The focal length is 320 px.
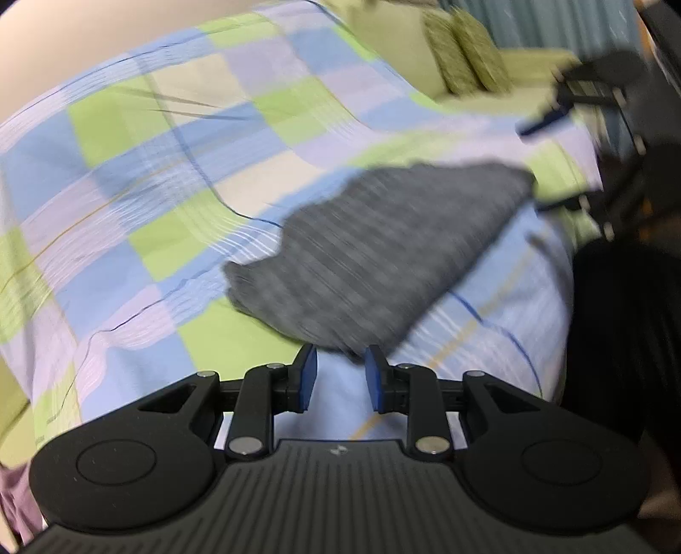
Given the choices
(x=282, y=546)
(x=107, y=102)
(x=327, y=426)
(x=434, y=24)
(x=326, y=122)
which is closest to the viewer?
(x=282, y=546)

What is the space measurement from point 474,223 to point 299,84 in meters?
0.569

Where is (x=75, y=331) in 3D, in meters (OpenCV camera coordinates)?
(-0.424, 0.086, 0.370)

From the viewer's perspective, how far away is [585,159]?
36.5 cm

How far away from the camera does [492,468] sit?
4.8 cm

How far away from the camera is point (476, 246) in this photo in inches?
9.15

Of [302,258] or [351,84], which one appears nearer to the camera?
[302,258]

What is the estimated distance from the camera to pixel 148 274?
0.432 meters

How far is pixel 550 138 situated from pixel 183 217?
59.8 centimetres

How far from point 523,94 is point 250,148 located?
990 mm

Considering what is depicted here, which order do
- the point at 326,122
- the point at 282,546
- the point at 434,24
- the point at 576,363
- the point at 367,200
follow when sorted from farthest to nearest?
the point at 434,24
the point at 326,122
the point at 367,200
the point at 576,363
the point at 282,546

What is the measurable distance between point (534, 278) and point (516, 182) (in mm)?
99

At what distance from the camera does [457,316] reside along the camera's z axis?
208 millimetres

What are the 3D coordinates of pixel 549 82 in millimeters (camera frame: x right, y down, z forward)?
(922, -859, 969)

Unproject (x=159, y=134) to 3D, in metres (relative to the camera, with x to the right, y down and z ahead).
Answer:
(-0.330, -0.261, 0.468)

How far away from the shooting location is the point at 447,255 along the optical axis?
23.4cm

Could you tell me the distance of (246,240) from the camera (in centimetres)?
39.4

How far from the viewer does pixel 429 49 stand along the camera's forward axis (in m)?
0.901

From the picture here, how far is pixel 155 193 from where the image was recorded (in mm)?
467

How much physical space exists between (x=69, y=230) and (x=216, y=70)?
0.426 meters

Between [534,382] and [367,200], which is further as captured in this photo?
[367,200]

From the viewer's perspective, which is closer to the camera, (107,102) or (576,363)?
(576,363)

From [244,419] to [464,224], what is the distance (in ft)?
0.766
